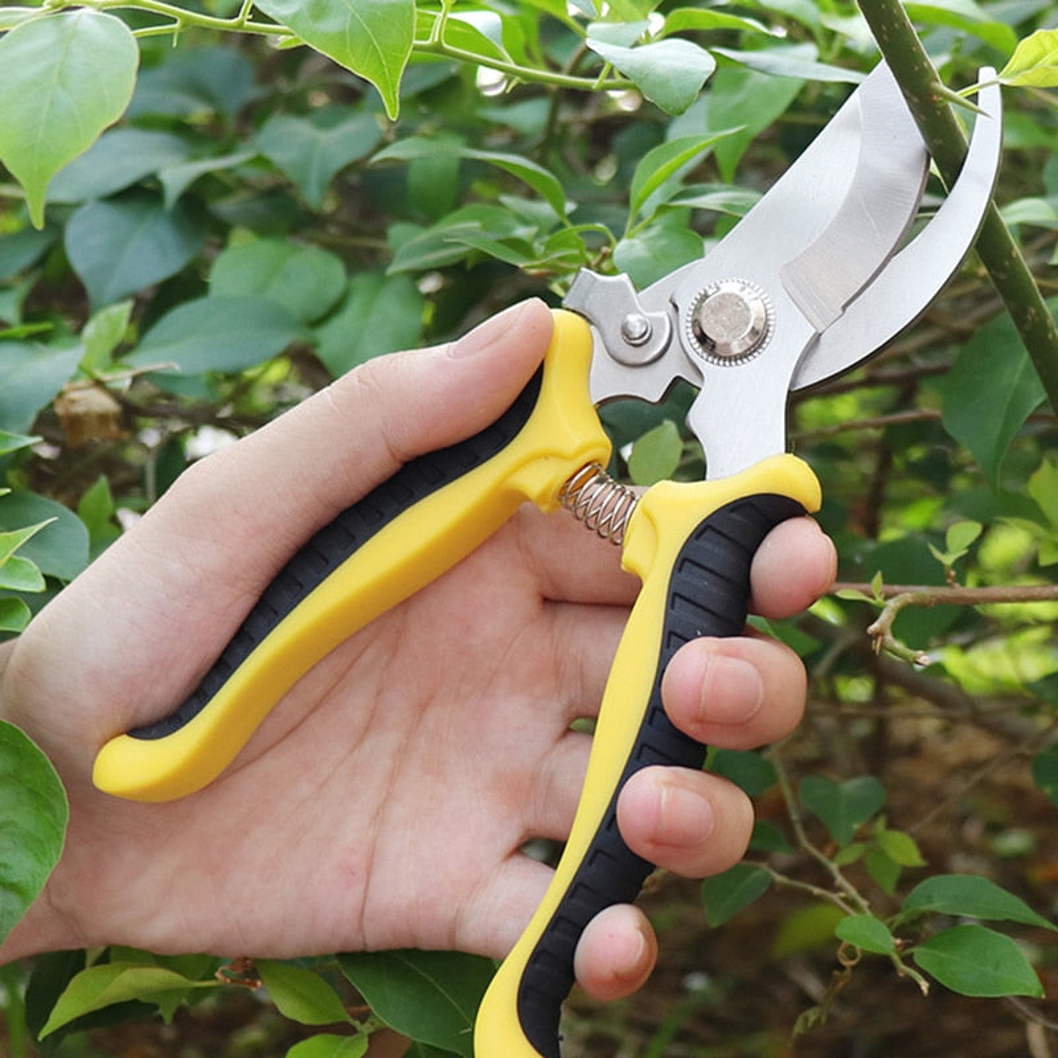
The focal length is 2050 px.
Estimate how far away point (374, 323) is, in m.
0.443
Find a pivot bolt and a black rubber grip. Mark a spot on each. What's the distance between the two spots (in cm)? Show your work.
Pivot bolt: at (730, 322), depth: about 36.7 cm
Black rubber grip: at (347, 544), depth: about 37.4 cm
Offset across the image: about 8.0 cm
Depth offset = 37.4 - 36.7 = 0.7 cm
Distance = sqrt(offset across the image^2 + depth offset^2) = sqrt(8.0^2 + 0.7^2) = 8.0 cm
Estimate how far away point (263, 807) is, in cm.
41.4
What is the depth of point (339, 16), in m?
0.321
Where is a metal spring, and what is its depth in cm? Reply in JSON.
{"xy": [599, 501], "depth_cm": 36.8}
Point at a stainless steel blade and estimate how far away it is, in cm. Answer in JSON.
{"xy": [770, 250], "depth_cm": 36.9}
